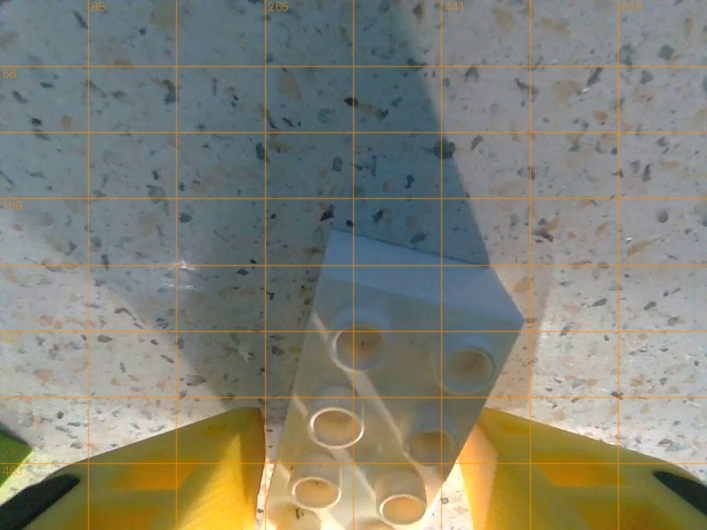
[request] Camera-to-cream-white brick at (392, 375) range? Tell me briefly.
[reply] Depth: 68 mm.
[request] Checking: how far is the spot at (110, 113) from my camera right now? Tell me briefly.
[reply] 71 mm.
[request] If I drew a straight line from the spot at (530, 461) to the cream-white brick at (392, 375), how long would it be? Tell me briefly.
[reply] ~25 mm
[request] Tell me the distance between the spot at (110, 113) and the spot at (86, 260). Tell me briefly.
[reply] Best guess: 29 mm.
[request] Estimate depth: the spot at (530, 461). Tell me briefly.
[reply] Depth: 66 mm.
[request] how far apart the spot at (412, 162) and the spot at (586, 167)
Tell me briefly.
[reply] About 30 mm.
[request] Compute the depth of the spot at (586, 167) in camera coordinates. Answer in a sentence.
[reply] The depth is 73 mm.
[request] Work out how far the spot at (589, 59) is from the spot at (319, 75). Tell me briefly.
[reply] 42 mm or so.
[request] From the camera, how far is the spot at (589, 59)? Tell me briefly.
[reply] About 66 mm from the camera.
